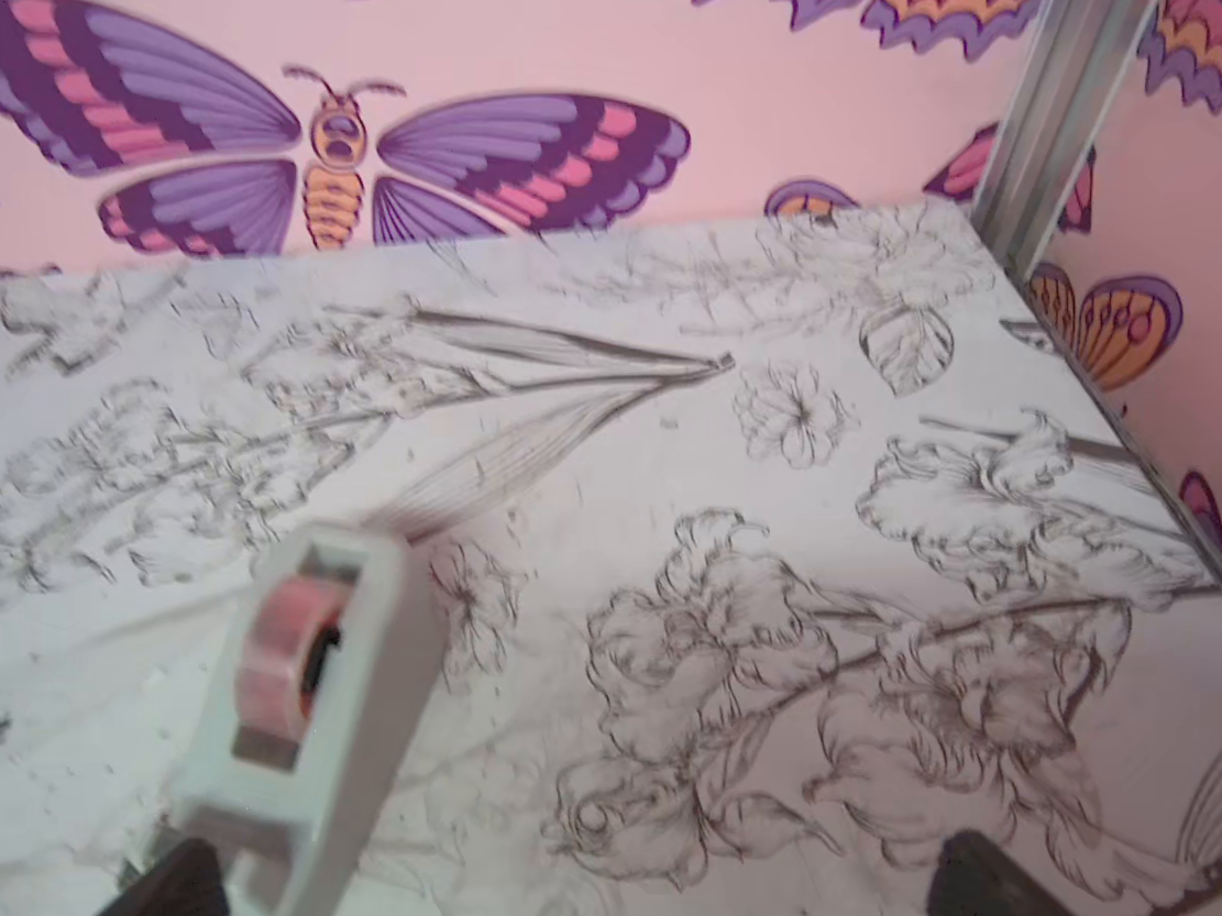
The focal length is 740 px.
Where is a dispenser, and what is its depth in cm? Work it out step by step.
Location: (316, 727)
Edges: (209, 688), (398, 766)
Span in the image = sqrt((398 - 209)**2 + (766 - 688)**2) = 204 px
Actual span ~ 6.5 cm
Depth = focal length * actual span / span in the image = 740 * 6.5 / 204 = 23.6 cm
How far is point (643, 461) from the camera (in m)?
0.340
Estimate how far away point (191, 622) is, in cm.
29.8
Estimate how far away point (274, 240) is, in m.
0.459
